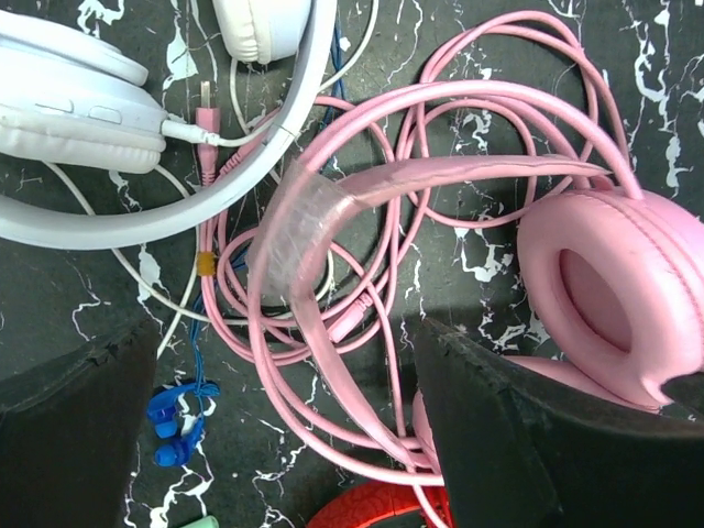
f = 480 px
- If you stuck a marker halfway between the pink headphones at column 641, row 299 and the white headphones at column 33, row 92, which side of the marker would the pink headphones at column 641, row 299 be on, left or right?
- Right.
- If you number the objects in this photo along a horizontal line so that the pink headphones at column 641, row 299 gets a smaller number than the white headphones at column 33, row 92, do you start counting from the right or left?
- Right.
- After a quarter turn clockwise of the image, which of the white headphones at column 33, row 92 or the pink headphones at column 641, row 299 lies closer to the left edge?
- The pink headphones.
